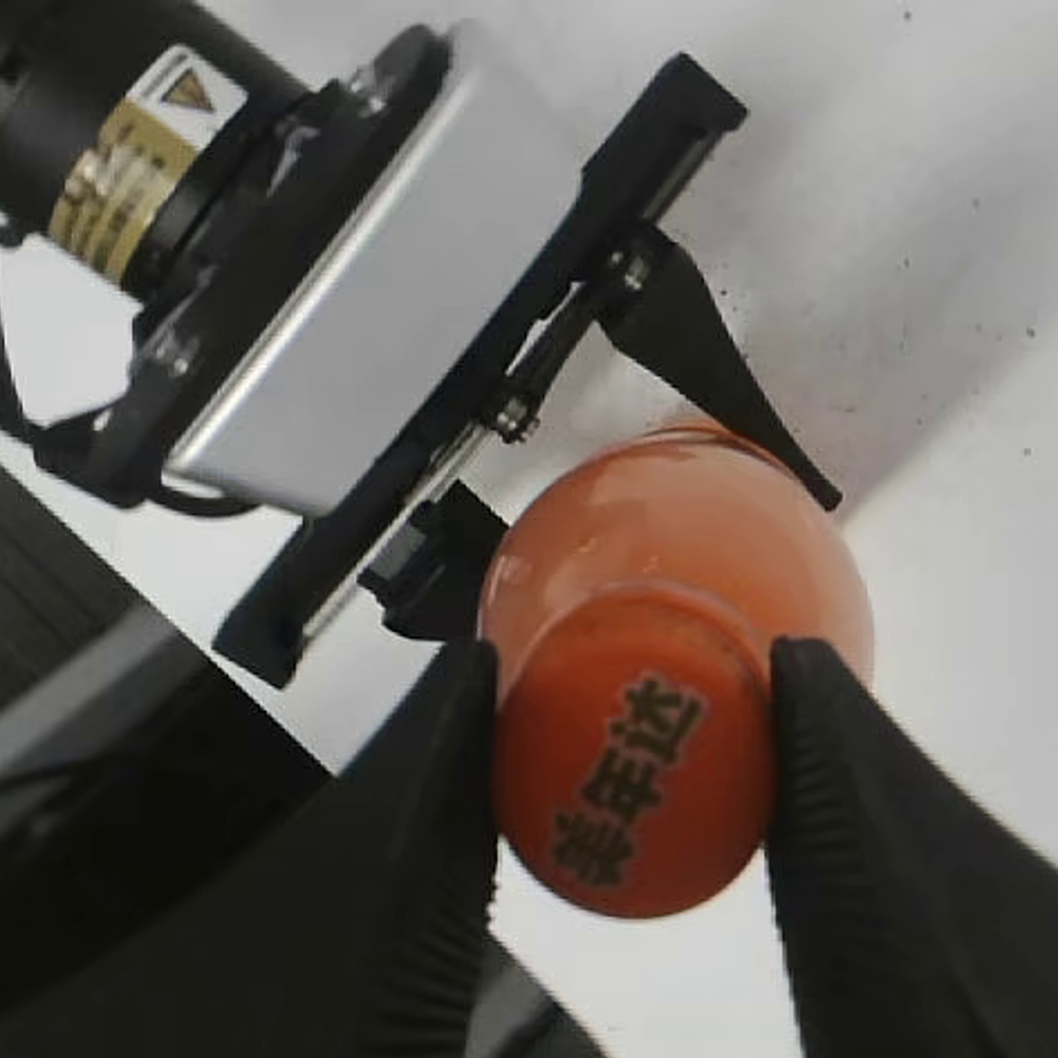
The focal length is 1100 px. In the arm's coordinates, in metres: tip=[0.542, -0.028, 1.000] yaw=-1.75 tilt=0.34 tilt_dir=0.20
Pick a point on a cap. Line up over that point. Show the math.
Cap: at (633, 765)
Going straight down, the gripper lands at: (637, 727)
Error right in the picture ≈ 0.002 m
Error up in the picture ≈ 0.001 m
Picture right, in the arm's axes = (cos(yaw), sin(yaw)) = (cos(-1.75), sin(-1.75)) = (-0.178, -0.984)
Picture up, in the arm's axes = (-sin(yaw), cos(yaw)) = (0.984, -0.178)
Move = error right × picture right + error up × picture up = 0.002 × (-0.178, -0.984) + 0.001 × (0.984, -0.178) = (0.001, -0.002) m
Goal = tip + move = (0.542, -0.028) + (0.001, -0.002) = (0.543, -0.030) m
Length of the move = √(0.001² + (-0.002)²) = 0.002 m
Already lined up (within 0.02 m)? 0.002 < 0.02, so yes
